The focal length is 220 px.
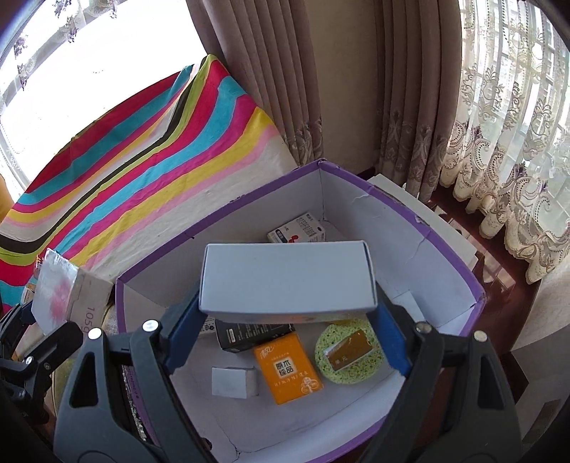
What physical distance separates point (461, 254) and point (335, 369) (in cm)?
24.8

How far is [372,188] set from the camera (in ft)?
0.717

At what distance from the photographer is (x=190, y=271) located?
0.835 feet

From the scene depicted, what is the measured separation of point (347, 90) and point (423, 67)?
294 mm

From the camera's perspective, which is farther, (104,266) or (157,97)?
(157,97)

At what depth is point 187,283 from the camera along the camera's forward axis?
10.41 inches

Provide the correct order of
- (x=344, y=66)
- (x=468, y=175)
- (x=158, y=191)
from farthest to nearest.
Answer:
(x=468, y=175)
(x=344, y=66)
(x=158, y=191)

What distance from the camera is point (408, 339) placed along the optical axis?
0.065 metres

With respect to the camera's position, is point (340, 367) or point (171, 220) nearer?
point (340, 367)

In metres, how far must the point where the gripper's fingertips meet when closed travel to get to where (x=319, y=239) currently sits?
0.162

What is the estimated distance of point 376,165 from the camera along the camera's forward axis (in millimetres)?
1027

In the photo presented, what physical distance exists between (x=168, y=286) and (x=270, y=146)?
23.3cm

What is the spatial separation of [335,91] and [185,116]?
501 mm

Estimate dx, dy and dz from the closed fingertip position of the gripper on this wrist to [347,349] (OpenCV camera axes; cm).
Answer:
(5.8, 9.3, 6.0)

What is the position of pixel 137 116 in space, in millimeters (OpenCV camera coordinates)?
(-479, -332, 518)

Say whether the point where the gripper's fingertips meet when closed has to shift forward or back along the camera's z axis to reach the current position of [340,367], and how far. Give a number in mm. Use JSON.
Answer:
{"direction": "forward", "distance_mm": 48}

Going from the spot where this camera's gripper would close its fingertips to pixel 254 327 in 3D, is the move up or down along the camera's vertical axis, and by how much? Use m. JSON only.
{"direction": "down", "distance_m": 0.078}

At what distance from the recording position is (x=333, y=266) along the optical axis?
0.101 metres

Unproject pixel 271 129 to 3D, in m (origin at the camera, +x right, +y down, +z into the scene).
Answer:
(-0.024, -0.134, 0.299)

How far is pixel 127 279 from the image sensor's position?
200 millimetres

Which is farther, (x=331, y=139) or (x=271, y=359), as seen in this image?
(x=331, y=139)

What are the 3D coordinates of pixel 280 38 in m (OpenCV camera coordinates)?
(-0.021, -0.462, 0.412)

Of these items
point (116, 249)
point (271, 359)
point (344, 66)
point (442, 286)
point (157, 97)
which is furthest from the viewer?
point (344, 66)

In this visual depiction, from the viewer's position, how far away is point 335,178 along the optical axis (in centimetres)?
25.6

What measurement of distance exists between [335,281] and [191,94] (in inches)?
19.11

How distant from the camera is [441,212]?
830 mm

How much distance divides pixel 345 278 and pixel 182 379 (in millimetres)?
247
